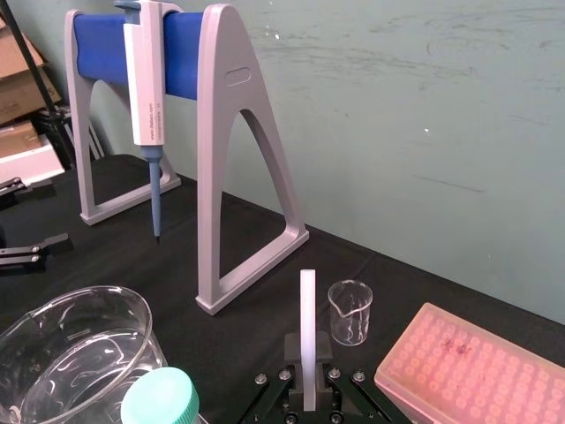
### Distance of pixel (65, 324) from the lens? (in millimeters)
235 mm

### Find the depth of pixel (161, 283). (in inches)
16.0 in

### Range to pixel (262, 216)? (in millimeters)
508 mm

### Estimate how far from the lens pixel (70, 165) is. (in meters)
1.565 m

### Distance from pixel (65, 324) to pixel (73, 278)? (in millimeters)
222 mm

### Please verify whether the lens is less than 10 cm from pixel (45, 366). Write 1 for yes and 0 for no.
0

